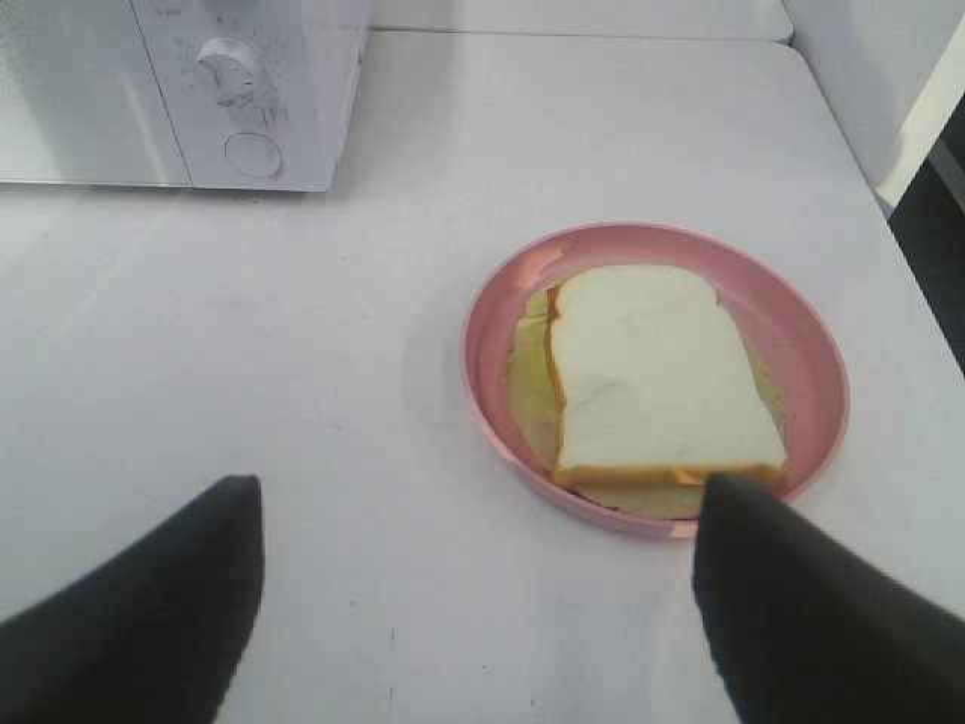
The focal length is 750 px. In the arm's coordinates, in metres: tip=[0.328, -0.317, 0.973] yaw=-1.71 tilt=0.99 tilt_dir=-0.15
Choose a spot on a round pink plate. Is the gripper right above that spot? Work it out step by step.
Round pink plate: at (480, 377)
Spot straight below the gripper: below the image
Gap right in the image ≈ 0.011 m
Gap up in the image ≈ 0.183 m
Image right, in the arm's axes = (cos(yaw), sin(yaw)) = (cos(-1.71), sin(-1.71)) = (-0.139, -0.990)
Image up, in the arm's axes = (-sin(yaw), cos(yaw)) = (0.990, -0.139)
Move = gap right × image right + gap up × image up = 0.011 × (-0.139, -0.990) + 0.183 × (0.990, -0.139) = (0.180, -0.036) m
New position = tip + move = (0.328, -0.317) + (0.180, -0.036) = (0.508, -0.353) m
Distance to move = √(0.180² + (-0.036)²) = 0.184 m
Lined up (within 0.02 m)? 0.184 ≥ 0.02, so no
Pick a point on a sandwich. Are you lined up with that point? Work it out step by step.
Sandwich: at (656, 368)
Spot straight below the gripper: below the image
Gap right in the image ≈ 0.098 m
Gap up in the image ≈ 0.163 m
Image right, in the arm's axes = (cos(yaw), sin(yaw)) = (cos(-1.71), sin(-1.71)) = (-0.139, -0.990)
Image up, in the arm's axes = (-sin(yaw), cos(yaw)) = (0.990, -0.139)
Move = gap right × image right + gap up × image up = 0.098 × (-0.139, -0.990) + 0.163 × (0.990, -0.139) = (0.148, -0.120) m
New position = tip + move = (0.328, -0.317) + (0.148, -0.120) = (0.476, -0.437) m
Distance to move = √(0.148² + (-0.120)²) = 0.191 m
Lined up (within 0.02 m)? 0.191 ≥ 0.02, so no
